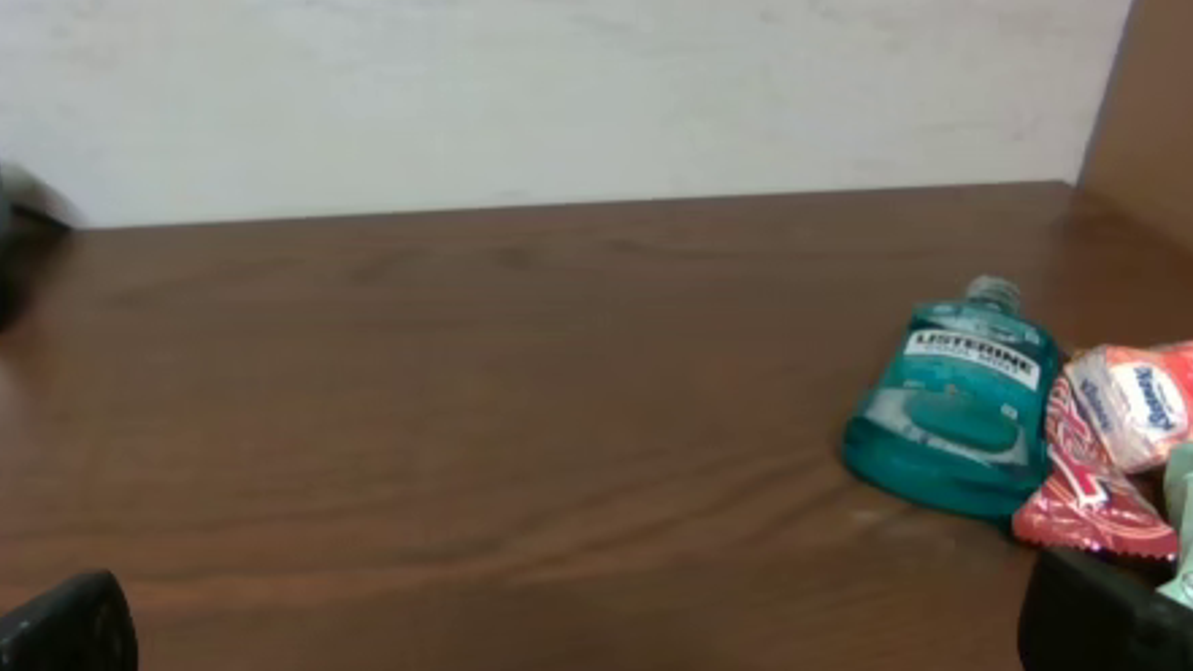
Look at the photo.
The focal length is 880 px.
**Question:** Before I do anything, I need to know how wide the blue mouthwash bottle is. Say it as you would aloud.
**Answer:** Seventy millimetres

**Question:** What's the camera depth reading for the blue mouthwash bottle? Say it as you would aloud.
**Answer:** Three hundred fifty-five millimetres

